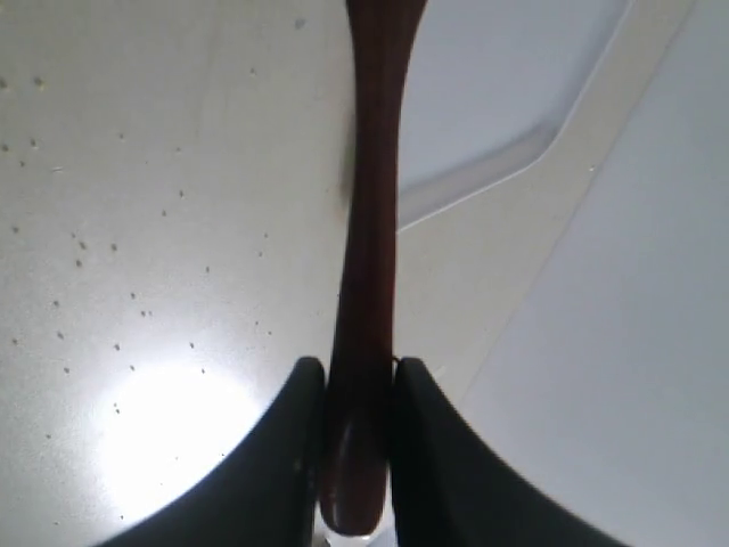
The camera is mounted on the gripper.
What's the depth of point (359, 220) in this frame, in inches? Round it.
Estimated at 4 in.
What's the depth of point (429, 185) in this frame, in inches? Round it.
Estimated at 14 in.
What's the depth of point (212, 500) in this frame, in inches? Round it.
Estimated at 3 in.
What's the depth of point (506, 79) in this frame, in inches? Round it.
Estimated at 13 in.
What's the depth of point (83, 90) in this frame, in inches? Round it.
Estimated at 7 in.
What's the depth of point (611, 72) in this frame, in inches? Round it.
Estimated at 16 in.
